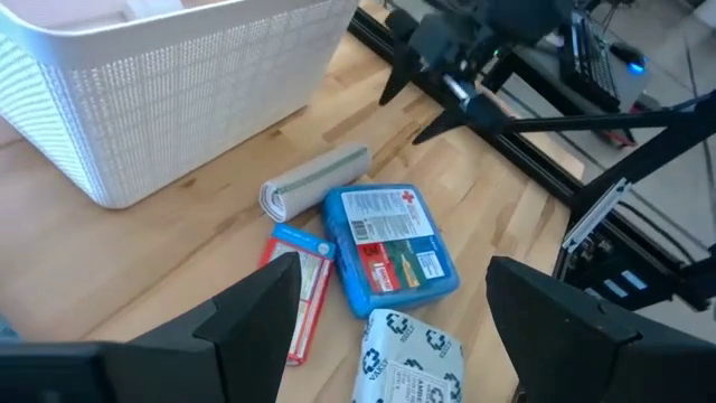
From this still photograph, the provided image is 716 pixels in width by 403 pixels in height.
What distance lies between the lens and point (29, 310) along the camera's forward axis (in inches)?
12.16

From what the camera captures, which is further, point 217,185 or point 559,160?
point 559,160

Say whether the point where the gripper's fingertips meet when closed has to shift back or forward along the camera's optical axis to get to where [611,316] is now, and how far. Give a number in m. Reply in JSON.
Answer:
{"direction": "back", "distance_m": 0.043}

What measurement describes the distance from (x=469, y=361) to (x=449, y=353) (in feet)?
0.230

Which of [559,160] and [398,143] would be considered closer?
[398,143]

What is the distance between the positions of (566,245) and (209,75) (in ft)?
2.026

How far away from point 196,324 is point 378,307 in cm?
34.2

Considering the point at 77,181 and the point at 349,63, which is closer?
the point at 77,181

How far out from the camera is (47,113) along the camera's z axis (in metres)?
0.266

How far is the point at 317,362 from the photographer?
0.373 m

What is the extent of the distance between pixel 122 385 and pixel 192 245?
386mm

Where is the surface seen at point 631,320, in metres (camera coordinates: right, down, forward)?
(0.049, 0.021, 0.065)

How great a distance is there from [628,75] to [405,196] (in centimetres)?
103.4

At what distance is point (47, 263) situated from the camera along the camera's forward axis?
0.331 meters

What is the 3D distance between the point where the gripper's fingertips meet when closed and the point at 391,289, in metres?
0.300

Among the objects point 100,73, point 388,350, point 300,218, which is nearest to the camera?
point 100,73

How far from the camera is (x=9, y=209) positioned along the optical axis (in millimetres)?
340

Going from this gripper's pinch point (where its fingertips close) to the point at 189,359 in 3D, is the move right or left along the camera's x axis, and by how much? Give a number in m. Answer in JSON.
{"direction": "left", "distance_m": 0.034}

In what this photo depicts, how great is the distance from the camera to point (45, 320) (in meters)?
0.309

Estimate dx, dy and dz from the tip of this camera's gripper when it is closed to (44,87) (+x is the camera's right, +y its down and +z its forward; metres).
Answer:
(-0.219, -0.096, 0.127)

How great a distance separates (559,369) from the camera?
7.3 cm

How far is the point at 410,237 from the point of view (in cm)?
45.1

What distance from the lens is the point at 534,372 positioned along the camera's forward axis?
0.082 metres

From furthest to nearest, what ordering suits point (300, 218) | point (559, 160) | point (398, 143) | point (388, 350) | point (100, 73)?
1. point (559, 160)
2. point (398, 143)
3. point (300, 218)
4. point (388, 350)
5. point (100, 73)

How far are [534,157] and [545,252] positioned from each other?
0.724 ft

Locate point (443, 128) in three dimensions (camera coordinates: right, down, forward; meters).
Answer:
(0.095, -0.089, 0.417)

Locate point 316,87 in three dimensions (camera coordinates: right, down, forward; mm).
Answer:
(-67, -174, 538)
